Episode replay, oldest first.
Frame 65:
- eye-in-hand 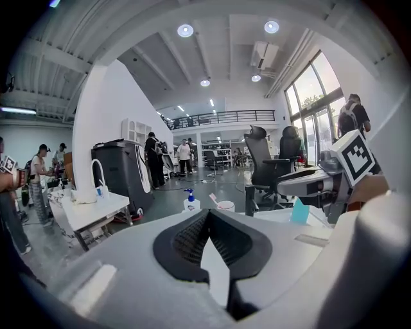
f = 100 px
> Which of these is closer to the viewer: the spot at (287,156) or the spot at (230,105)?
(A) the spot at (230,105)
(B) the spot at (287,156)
B
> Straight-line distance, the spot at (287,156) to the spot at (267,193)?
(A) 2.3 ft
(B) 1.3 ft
A
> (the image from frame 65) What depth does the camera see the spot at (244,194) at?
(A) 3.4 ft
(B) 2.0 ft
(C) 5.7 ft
C
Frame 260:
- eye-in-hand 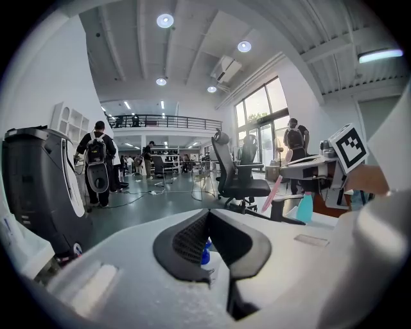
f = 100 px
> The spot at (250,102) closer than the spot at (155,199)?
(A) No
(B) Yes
A
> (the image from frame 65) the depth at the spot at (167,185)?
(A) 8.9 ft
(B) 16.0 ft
A
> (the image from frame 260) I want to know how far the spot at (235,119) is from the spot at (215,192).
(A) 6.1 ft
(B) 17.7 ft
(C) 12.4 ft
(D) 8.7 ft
B
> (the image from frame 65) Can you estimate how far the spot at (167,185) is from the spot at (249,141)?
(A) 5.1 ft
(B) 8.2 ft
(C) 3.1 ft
B
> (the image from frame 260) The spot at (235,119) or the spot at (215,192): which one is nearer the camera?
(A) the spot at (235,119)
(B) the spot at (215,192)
B
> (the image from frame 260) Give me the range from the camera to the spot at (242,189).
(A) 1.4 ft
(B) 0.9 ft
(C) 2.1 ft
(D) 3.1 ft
D
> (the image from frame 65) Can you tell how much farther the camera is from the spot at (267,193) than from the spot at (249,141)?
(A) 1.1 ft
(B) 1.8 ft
A
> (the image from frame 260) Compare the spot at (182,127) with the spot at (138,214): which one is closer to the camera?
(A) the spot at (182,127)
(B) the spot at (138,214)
B
